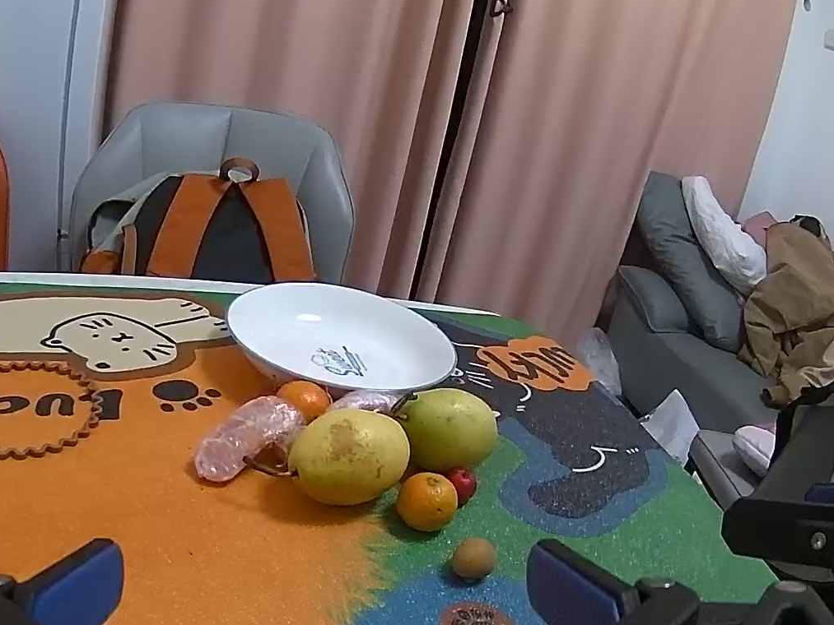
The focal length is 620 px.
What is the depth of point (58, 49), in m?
0.95
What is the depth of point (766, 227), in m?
1.95
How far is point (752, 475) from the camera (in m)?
1.09
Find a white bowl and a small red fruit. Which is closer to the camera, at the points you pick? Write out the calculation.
White bowl: pixel (336, 337), depth: about 59.0 cm
Small red fruit: pixel (464, 479), depth: about 41.4 cm
Depths: 41.4 < 59.0
Closer to the camera: small red fruit
